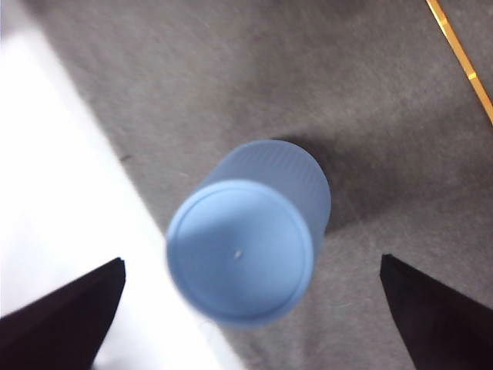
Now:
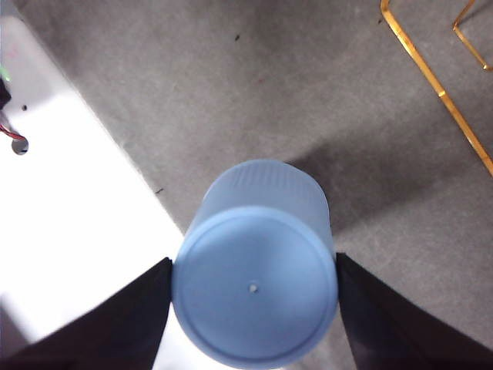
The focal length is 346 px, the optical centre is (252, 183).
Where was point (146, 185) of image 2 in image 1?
[110, 149]
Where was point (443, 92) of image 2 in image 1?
[473, 73]
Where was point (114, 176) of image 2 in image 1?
[76, 137]
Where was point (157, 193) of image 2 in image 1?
[122, 160]
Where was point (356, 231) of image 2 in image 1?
[350, 227]
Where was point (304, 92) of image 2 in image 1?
[307, 56]
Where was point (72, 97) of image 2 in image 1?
[34, 39]
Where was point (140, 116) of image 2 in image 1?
[111, 67]
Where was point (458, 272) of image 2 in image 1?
[463, 286]
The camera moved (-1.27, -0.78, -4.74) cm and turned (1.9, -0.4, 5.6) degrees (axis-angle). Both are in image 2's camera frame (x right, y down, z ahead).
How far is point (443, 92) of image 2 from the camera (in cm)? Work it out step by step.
Match in image 1: (473, 73)
Lens distortion: small
Without the rotation = (473, 73) rotated by (-1.9, 0.4, -5.6) degrees = (463, 64)
Parallax in y = 64 − 92 = -28 px
Pixels from centre = 64 − 183 = -119 px
Depth = (focal length × move down − pixels from centre × move ahead) ÷ parallax = (346 × (-0.78) − (-119) × (-4.74)) ÷ (-28) = (-269.88 − 564.06) ÷ (-28) = -833.94 ÷ (-28) = 29.8 cm
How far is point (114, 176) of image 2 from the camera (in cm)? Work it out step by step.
Match in image 1: (76, 137)
Lens distortion: small
Without the rotation = (76, 137) rotated by (-1.9, 0.4, -5.6) degrees = (76, 166)
Parallax in x = 76 − 114 = -38 px
Pixels from centre = 76 − 252 = -176 px
Depth = (focal length × move right − pixels from centre × move ahead) ÷ parallax = (346 × (-1.27) − (-176) × (-4.74)) ÷ (-38) = (-439.42 − 834.24) ÷ (-38) = -1273.66 ÷ (-38) = 33.5 cm
